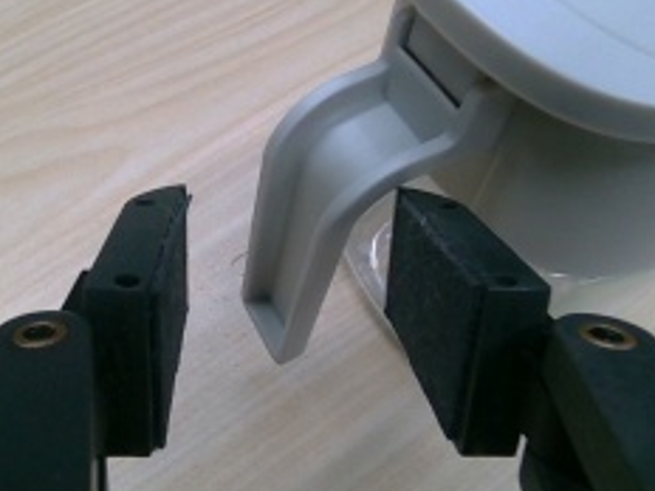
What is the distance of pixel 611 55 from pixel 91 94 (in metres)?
0.19

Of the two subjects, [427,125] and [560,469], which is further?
[427,125]

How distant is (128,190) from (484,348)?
0.492ft

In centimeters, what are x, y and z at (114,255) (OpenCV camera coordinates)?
(-3.1, 0.1, 8.5)

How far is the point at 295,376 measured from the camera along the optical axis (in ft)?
0.58

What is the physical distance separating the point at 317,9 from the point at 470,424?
21.3cm

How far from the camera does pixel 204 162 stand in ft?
0.69

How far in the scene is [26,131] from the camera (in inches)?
8.24

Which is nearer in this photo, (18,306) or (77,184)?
(18,306)

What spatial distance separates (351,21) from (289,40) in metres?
0.03

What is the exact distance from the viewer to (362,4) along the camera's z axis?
0.870ft

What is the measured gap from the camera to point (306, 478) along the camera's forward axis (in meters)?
0.16

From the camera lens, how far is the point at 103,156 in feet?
0.68

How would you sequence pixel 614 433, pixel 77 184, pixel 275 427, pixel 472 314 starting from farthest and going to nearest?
pixel 77 184
pixel 275 427
pixel 472 314
pixel 614 433

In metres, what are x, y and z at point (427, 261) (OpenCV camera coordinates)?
(0.015, 0.002, 0.097)

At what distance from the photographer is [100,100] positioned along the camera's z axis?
0.22m

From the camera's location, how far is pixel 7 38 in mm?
232
